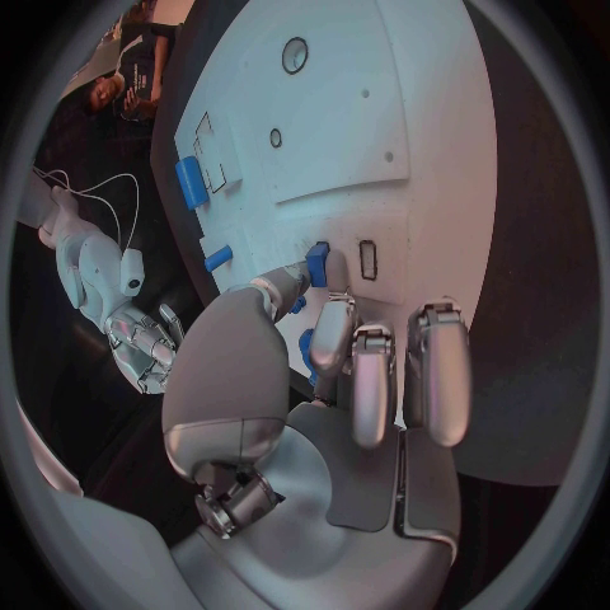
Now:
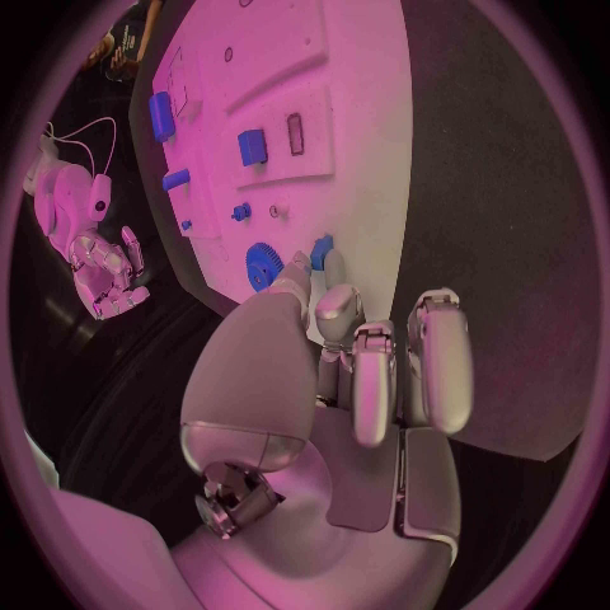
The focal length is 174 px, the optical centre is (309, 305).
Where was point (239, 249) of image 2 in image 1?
[289, 328]
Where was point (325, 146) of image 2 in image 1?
[400, 280]
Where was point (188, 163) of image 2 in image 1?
[229, 239]
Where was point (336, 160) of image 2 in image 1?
[407, 291]
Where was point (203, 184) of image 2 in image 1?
[249, 265]
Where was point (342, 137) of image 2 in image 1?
[417, 272]
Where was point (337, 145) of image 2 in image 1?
[411, 278]
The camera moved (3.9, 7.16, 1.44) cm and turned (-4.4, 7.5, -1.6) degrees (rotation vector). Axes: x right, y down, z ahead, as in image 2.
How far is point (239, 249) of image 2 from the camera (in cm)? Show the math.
Same point in image 1: (289, 328)
Lens distortion: too large to triangulate
Estimated depth ≈ 23.8 cm
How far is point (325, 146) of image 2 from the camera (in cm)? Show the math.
Same point in image 1: (400, 280)
Lens distortion: too large to triangulate
Estimated depth ≈ 10.7 cm
